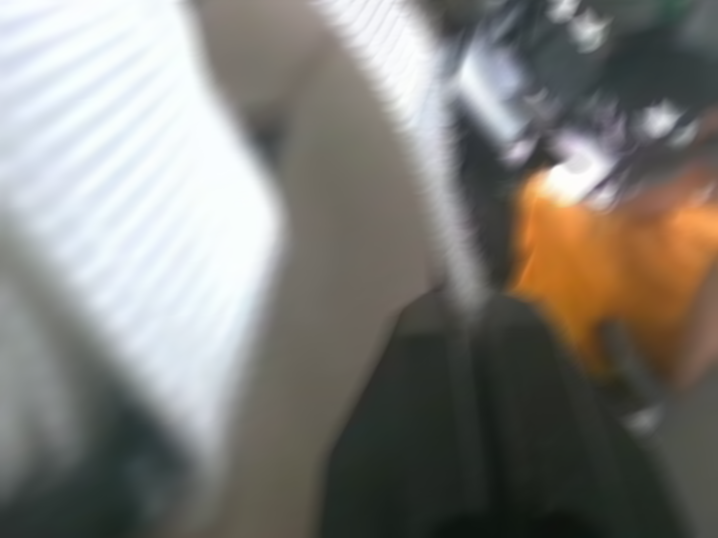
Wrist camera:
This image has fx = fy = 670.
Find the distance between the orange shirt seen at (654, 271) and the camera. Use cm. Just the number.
92.6
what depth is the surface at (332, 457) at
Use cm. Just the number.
6.4
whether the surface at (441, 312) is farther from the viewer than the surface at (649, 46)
No
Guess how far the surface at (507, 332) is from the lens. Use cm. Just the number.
7.3
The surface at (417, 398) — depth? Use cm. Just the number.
6.6
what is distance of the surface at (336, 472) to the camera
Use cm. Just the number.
6.3
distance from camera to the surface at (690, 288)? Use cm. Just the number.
91.4
